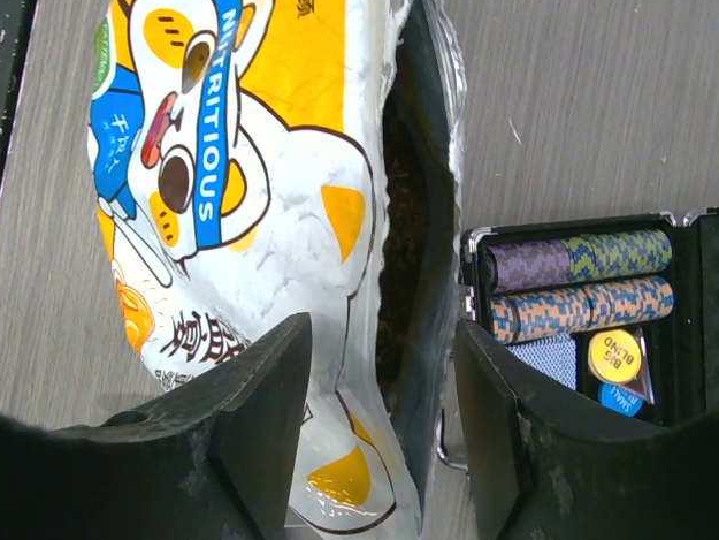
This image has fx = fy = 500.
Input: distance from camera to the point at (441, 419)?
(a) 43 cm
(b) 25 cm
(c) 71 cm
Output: a
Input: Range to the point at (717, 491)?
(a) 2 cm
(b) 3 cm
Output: b
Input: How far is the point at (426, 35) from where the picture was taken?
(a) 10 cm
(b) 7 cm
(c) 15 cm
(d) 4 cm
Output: c
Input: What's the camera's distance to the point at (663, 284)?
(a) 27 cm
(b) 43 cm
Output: b
